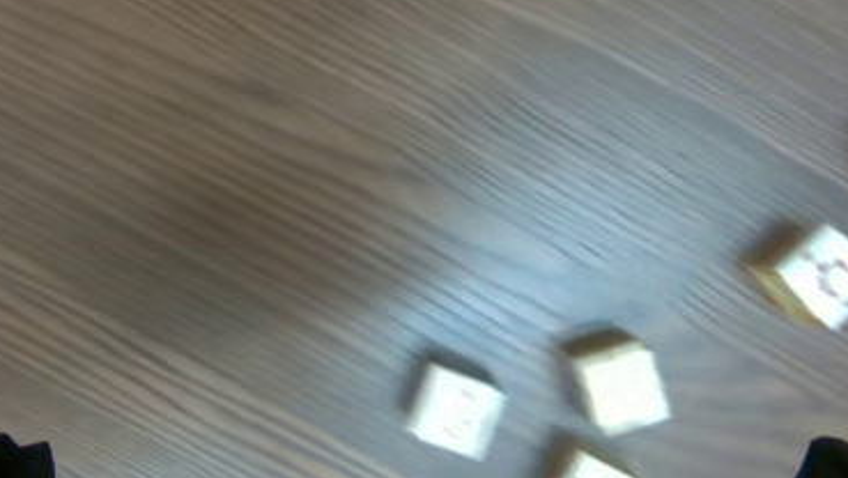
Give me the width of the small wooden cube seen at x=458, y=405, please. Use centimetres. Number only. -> 3.6
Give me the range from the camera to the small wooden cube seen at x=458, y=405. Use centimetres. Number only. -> 30.6
